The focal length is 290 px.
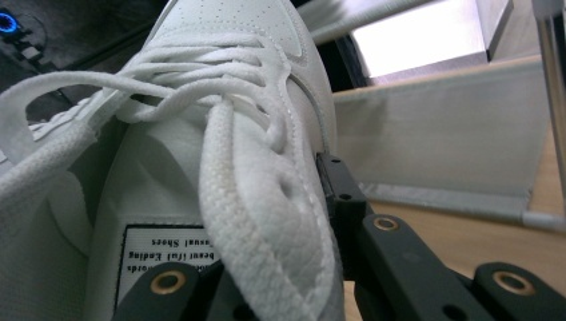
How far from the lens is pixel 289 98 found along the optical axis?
96 millimetres

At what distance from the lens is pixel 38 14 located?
1026 mm

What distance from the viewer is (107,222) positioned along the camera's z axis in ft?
0.322

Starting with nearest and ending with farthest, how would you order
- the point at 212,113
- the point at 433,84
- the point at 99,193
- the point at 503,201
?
the point at 212,113
the point at 99,193
the point at 503,201
the point at 433,84

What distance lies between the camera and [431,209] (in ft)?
0.947

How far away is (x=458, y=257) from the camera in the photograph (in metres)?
0.240

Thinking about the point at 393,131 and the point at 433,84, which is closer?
the point at 393,131

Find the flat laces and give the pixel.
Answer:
(200, 74)

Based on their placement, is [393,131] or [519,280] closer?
[519,280]

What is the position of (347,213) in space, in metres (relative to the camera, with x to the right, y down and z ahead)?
(0.018, 0.015, 0.080)

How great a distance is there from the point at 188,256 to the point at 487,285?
79 mm

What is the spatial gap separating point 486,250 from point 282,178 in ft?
0.793

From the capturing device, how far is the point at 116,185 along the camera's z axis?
103 millimetres

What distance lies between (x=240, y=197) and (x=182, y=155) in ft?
0.147

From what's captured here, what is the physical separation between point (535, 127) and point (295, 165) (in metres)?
0.343

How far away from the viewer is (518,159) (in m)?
0.281

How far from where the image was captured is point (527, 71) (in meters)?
0.373

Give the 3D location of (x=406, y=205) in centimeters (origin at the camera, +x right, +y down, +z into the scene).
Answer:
(13.2, 4.8, 30.8)
